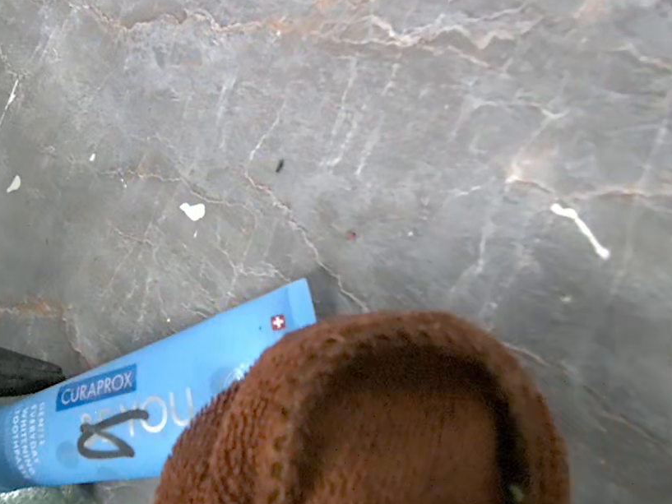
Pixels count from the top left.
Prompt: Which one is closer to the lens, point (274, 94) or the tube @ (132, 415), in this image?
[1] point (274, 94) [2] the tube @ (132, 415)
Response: 2

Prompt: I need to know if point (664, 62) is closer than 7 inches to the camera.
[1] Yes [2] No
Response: 1

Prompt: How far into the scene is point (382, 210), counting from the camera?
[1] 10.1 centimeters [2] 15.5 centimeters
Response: 2

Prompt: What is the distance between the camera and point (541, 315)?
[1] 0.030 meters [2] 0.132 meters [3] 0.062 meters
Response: 2

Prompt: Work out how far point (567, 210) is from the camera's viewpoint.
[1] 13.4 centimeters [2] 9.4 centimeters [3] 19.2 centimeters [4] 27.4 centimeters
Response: 1

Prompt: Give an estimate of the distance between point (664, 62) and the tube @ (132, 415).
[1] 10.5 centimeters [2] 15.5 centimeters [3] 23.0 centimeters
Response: 2

